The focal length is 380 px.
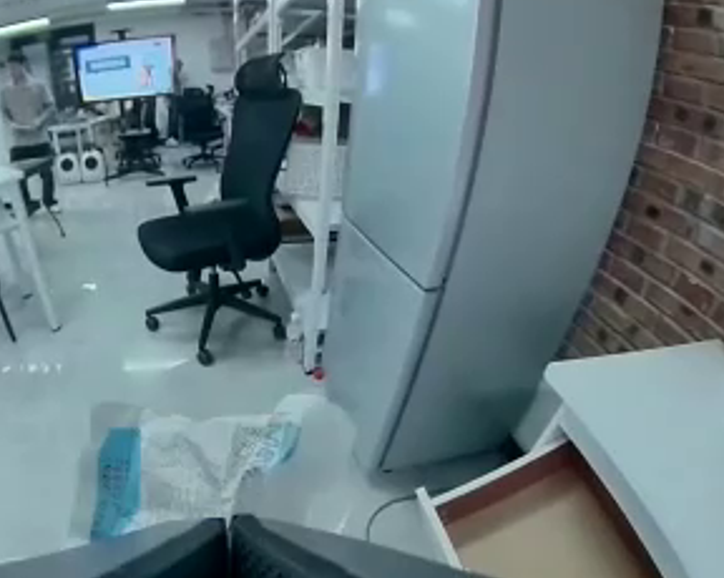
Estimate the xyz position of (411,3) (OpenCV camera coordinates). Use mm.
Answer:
(143, -614, 773)

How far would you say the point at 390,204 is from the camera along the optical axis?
3.205 ft

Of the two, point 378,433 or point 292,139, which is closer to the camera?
point 378,433

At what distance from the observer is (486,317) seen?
1.00 meters

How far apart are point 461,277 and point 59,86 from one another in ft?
21.14

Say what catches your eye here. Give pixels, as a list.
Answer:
- wrapper (197, 461)

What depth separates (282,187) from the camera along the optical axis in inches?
65.89

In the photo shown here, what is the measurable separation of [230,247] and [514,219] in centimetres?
101.6

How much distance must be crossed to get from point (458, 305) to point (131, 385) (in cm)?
125.4

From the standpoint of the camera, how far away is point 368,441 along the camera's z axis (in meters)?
1.16

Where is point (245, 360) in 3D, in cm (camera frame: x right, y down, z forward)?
(-50.2, 31.6, 160.4)

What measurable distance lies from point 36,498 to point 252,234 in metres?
1.29

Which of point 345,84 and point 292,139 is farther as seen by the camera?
point 292,139

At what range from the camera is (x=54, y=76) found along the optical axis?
4.13 meters

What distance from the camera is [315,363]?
1.63 m

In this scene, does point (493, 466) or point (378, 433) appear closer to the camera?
point (378, 433)

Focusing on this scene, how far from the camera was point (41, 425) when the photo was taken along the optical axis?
1014 millimetres

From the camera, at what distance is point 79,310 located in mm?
1655
